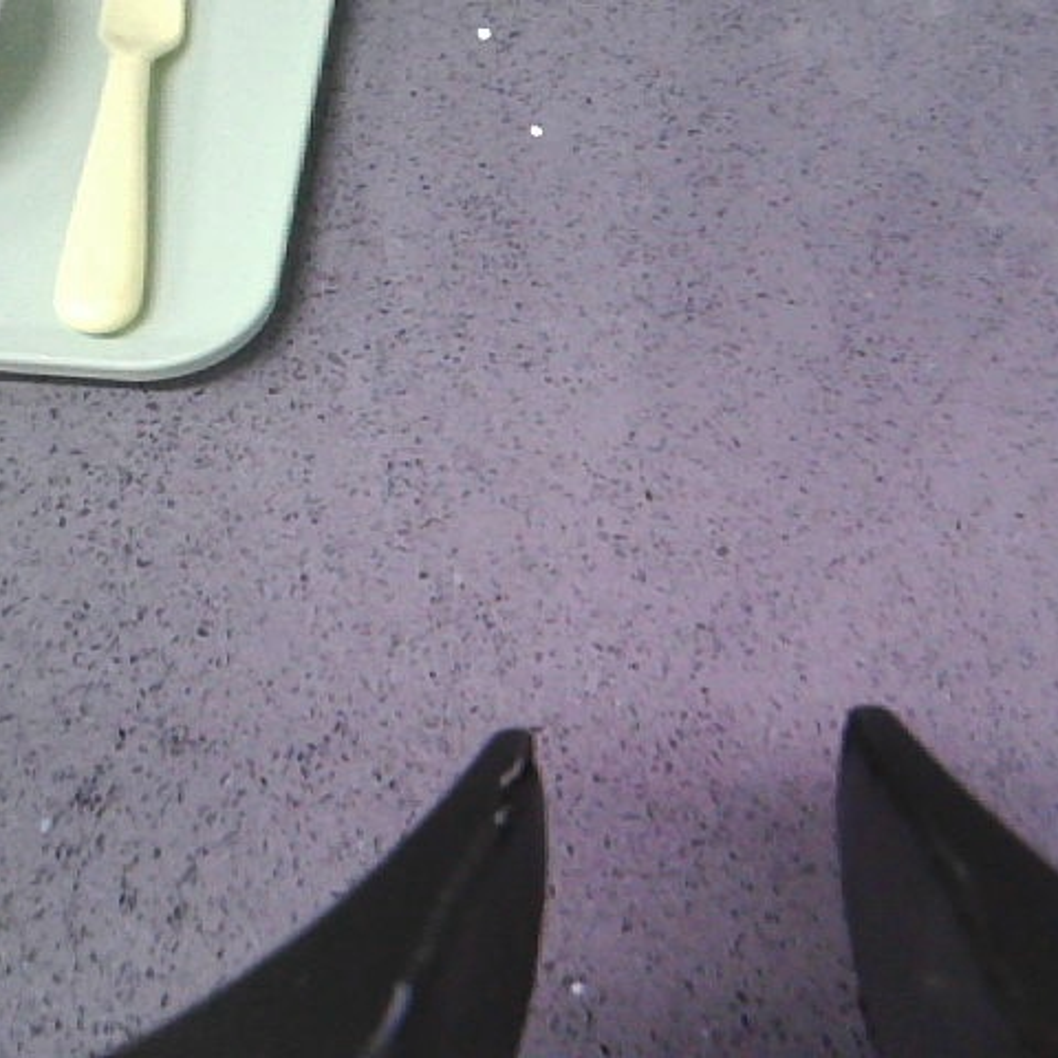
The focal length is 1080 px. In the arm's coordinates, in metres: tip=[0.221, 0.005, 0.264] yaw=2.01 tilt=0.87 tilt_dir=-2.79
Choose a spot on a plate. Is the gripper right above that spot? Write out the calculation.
Plate: at (234, 93)
Spot straight below the gripper: (640, 971)
Error right in the image ~ -0.134 m
Error up in the image ~ 0.261 m
Image right, in the arm's axes = (cos(yaw), sin(yaw)) = (cos(2.01), sin(2.01)) = (-0.425, 0.905)
Image up, in the arm's axes = (-sin(yaw), cos(yaw)) = (-0.905, -0.425)
Move = error right * image right + error up * image up = -0.134 * (-0.425, 0.905) + 0.261 * (-0.905, -0.425) = (-0.179, -0.232) m
Goal = tip + move = (0.221, 0.005) + (-0.179, -0.232) = (0.042, -0.227) m
Distance to move = sqrt((-0.179)**2 + (-0.232)**2) = 0.293 m
Lined up (within 0.02 m)? 0.293 >= 0.02, so no
